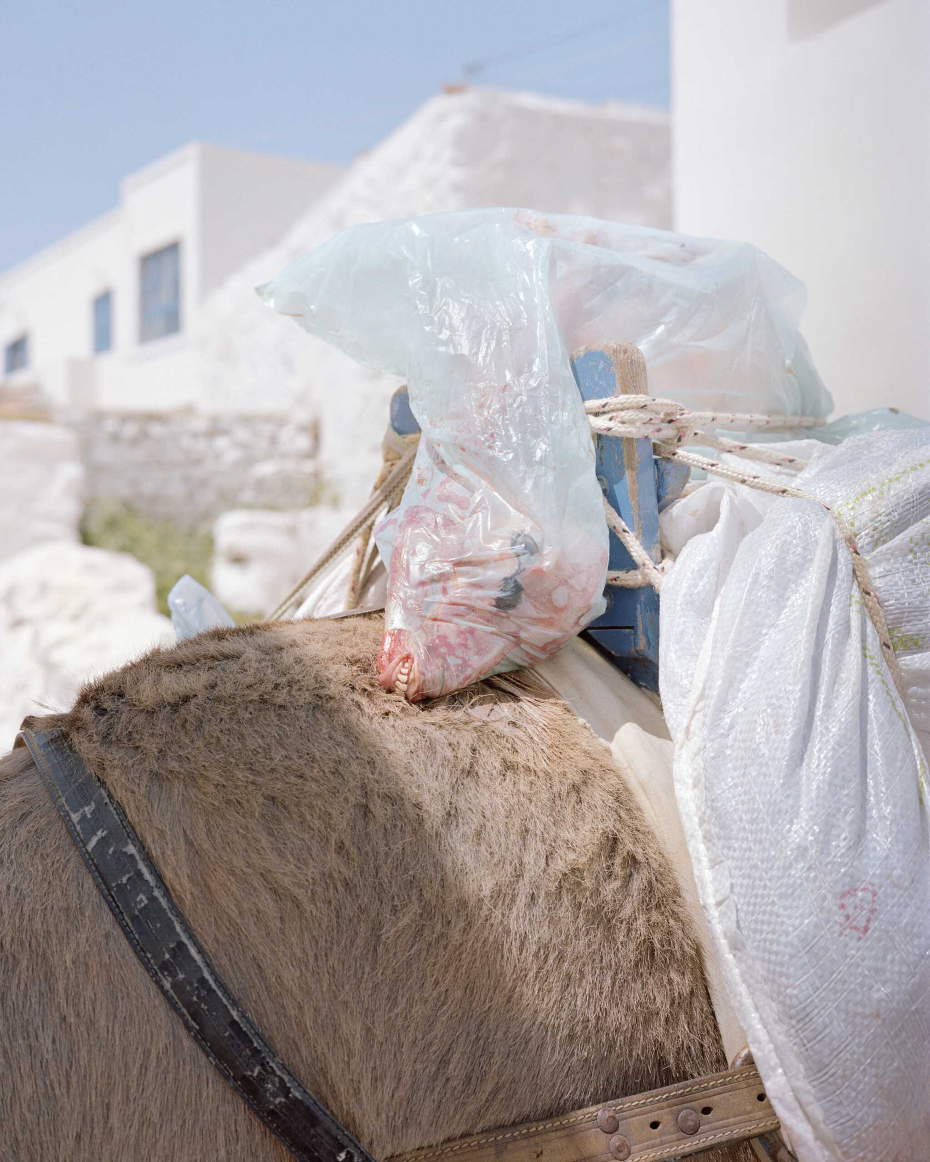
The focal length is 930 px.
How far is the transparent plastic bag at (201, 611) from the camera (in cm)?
149.8
